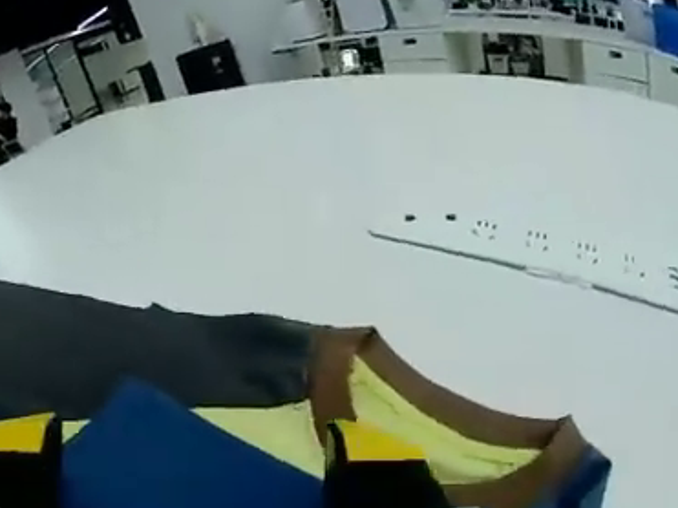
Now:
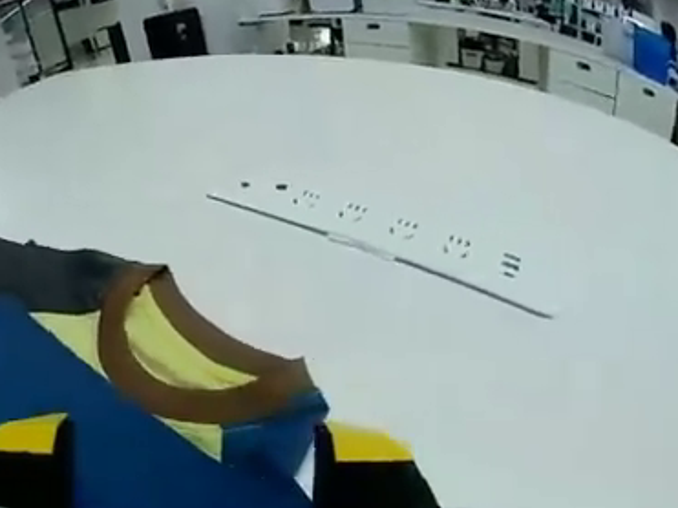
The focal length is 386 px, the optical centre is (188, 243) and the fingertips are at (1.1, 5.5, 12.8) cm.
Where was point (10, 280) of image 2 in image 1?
[134, 359]
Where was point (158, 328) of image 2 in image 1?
[401, 412]
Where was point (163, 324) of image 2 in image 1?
[404, 406]
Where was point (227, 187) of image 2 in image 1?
[388, 222]
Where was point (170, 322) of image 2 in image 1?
[409, 401]
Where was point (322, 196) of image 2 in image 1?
[498, 225]
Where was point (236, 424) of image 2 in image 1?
out of view
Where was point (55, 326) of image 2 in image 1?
[242, 426]
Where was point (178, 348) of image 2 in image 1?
[432, 432]
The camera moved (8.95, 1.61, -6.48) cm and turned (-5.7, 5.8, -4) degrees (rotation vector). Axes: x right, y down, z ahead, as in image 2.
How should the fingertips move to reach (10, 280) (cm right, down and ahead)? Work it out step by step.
Same point in image 1: (134, 359)
Lens distortion: too large to triangulate
Depth by eye ≈ 28.9 cm
Right of the camera ≈ -14.5 cm
Down from the camera ≈ 3.0 cm
From the fingertips = (right, down, depth) − fingertips = (-14.5, 3.0, 28.9) − (1.1, 5.5, 12.8) = (-15.6, -2.5, 16.1) cm
Would the fingertips close on that exact spot? no
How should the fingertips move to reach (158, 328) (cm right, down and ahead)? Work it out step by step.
Same point in image 1: (401, 412)
Lens distortion: too large to triangulate
Depth by eye ≈ 21.7 cm
Right of the camera = (x − centre x) × depth ÷ focal length = (158 − 188) × 21.7 ÷ 386 = -1.7 cm
Down from the camera = (y − centre y) × depth ÷ focal length = (328 − 243) × 21.7 ÷ 386 = 4.8 cm
From the fingertips = (right, down, depth) − fingertips = (-1.7, 4.8, 21.7) − (1.1, 5.5, 12.8) = (-2.8, -0.7, 8.9) cm
Would the fingertips close on that exact spot? no
